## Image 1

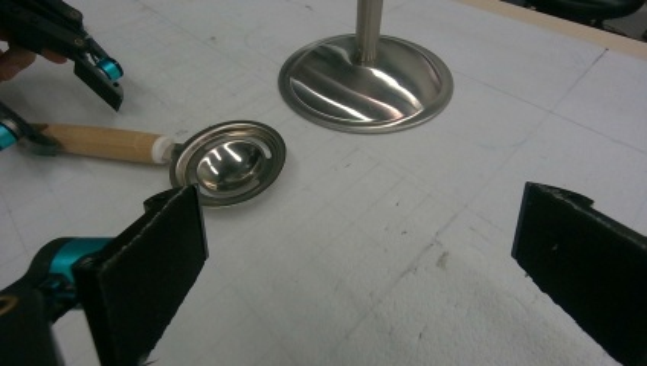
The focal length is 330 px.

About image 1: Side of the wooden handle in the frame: left.
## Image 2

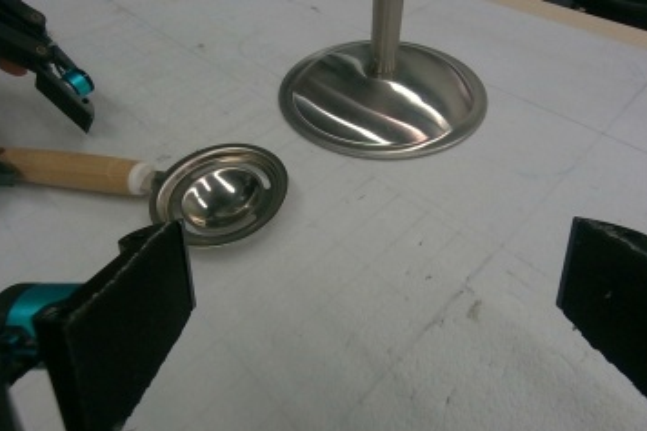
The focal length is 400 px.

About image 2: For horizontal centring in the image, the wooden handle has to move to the right.
